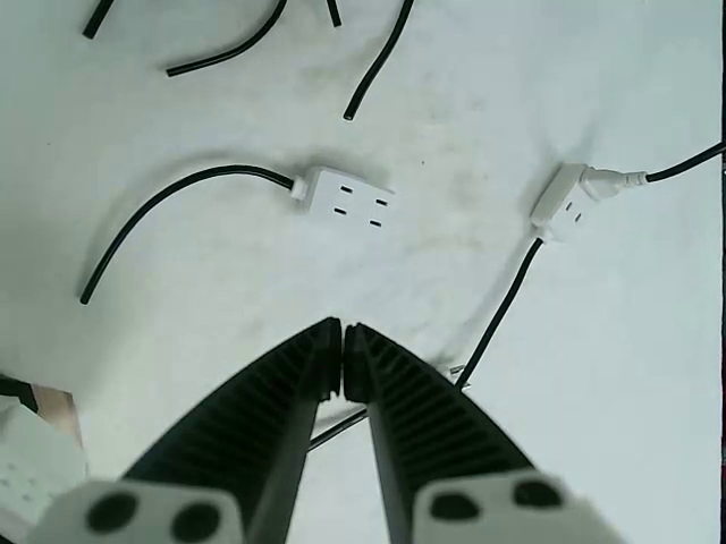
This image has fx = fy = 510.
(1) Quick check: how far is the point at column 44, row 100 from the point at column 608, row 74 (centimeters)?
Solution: 32.6cm
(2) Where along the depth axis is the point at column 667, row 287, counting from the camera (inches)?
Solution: 15.5in
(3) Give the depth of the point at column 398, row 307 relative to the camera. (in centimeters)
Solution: 31.2cm
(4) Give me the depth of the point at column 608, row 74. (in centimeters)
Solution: 33.9cm
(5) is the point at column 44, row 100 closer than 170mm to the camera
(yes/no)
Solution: no
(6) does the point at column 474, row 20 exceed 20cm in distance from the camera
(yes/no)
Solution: yes
